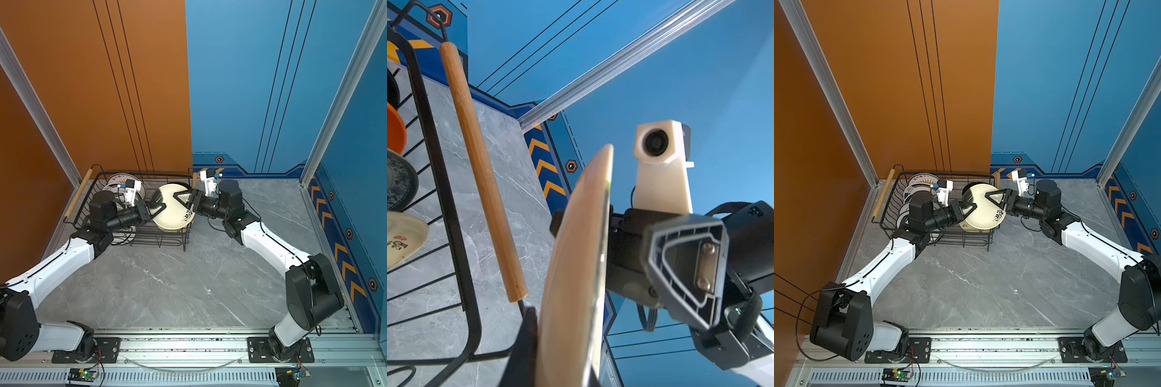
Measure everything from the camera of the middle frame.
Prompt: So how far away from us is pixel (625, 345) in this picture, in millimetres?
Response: It's roughly 775 millimetres from the lens.

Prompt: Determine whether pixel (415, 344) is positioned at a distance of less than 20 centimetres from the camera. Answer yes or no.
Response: No

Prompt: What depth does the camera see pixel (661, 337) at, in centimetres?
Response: 74.5 centimetres from the camera.

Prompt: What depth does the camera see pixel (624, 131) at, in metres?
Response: Estimated at 0.761 metres.

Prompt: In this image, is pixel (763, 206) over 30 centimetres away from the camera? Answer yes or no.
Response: No

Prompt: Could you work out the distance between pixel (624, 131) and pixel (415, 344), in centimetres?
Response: Around 71.0 centimetres.

